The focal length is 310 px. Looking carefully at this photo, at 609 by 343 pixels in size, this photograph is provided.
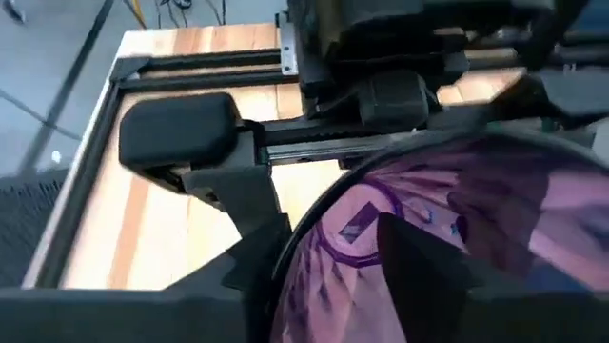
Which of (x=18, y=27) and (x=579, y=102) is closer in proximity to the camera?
(x=579, y=102)

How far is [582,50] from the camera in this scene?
0.545m

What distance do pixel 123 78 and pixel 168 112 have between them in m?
0.539

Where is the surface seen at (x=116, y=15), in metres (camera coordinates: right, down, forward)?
(-1.352, -1.125, 2.161)

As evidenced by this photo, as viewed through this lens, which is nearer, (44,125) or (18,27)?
(44,125)

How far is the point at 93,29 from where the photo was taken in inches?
81.72

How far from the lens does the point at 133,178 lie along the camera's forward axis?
0.449m

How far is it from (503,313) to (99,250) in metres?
0.461

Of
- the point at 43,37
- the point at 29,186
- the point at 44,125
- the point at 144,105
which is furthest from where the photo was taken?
the point at 43,37

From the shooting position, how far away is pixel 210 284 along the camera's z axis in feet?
0.190

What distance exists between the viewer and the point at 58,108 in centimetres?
167.7

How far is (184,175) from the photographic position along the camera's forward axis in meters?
0.106

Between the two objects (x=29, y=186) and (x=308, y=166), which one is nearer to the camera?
(x=308, y=166)

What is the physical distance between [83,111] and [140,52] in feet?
4.578

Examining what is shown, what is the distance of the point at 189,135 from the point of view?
0.098 meters

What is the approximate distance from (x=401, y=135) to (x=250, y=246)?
0.259ft

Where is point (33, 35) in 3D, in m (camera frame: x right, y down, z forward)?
(-1.826, -0.926, 2.039)

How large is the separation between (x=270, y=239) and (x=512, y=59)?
0.660 meters

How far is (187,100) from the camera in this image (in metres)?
0.101

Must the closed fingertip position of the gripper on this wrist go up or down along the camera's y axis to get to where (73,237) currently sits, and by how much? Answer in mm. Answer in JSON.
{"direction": "down", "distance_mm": 63}

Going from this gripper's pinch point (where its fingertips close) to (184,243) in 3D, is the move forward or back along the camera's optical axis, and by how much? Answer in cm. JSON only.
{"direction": "forward", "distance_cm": 28.6}

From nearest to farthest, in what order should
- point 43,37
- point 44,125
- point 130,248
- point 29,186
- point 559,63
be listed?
point 130,248 < point 559,63 < point 29,186 < point 44,125 < point 43,37

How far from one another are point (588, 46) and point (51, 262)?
0.898 metres

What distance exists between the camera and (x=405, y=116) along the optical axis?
0.110 meters

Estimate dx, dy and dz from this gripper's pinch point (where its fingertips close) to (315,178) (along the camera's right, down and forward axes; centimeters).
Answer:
(0.2, -1.3, 33.6)

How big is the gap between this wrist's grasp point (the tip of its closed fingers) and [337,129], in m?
0.039

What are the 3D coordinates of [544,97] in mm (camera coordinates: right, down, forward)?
(90, -29, 116)
